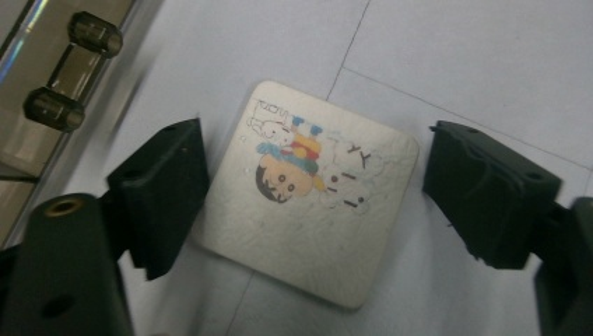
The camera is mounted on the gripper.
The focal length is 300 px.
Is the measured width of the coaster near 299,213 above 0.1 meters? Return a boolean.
False
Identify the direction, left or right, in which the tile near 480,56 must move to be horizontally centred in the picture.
Left
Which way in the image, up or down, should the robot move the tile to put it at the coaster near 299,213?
Down
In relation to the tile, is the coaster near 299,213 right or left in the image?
Left
